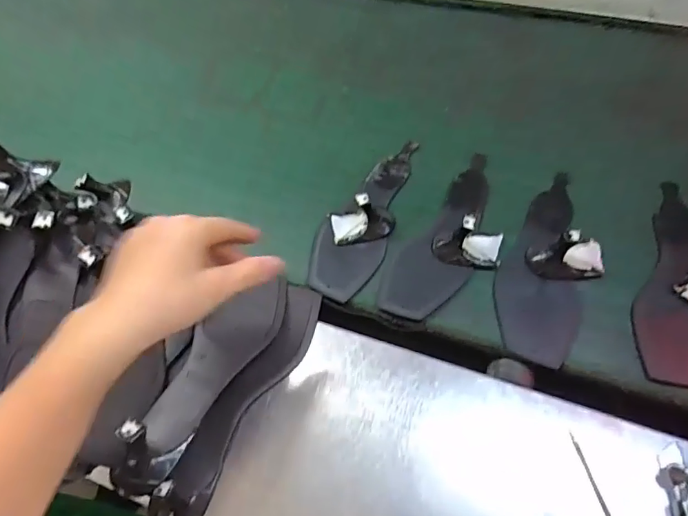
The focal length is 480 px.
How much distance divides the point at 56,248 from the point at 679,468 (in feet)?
1.830

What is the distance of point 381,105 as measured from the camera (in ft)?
2.257

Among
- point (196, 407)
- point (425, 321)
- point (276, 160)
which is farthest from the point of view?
point (276, 160)

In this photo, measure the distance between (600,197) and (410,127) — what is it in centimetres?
25.4

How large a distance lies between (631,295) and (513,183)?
0.585ft

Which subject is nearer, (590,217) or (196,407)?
(196,407)

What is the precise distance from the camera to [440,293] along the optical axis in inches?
19.57

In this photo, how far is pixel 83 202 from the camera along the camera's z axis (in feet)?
1.534

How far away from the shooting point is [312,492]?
39.5cm

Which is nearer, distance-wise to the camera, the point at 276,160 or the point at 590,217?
the point at 590,217

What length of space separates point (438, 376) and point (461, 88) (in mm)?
439

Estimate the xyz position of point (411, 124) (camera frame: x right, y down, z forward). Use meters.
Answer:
(0.093, -0.183, 0.662)

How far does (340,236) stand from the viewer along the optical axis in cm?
53.8

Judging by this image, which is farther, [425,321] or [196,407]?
[425,321]

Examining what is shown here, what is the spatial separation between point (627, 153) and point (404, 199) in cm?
28.2

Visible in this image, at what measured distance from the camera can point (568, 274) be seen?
1.604 feet

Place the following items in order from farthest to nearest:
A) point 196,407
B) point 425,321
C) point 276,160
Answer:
point 276,160 → point 425,321 → point 196,407

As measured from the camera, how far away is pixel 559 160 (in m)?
0.588

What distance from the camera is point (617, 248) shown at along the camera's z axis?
511 mm

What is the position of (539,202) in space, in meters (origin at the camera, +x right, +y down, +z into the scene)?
(0.225, -0.064, 0.554)

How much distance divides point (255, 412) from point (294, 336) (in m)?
0.076

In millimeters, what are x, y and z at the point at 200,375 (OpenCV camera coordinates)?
(-122, 100, 410)

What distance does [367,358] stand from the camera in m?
0.448
